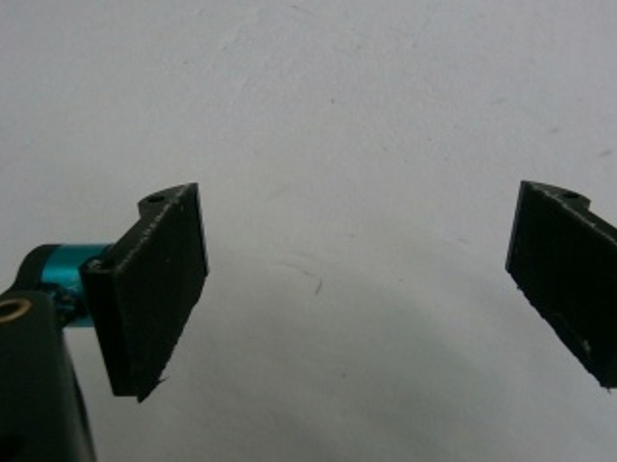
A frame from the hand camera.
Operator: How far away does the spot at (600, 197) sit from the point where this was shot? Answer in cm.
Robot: I'd say 15.5 cm.
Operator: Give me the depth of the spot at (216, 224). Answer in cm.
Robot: I'd estimate 13.5 cm.
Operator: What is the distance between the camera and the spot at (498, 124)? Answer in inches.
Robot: Roughly 6.9 in from the viewpoint.
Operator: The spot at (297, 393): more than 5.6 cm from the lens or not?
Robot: Yes.
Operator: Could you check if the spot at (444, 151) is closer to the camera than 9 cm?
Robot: No.
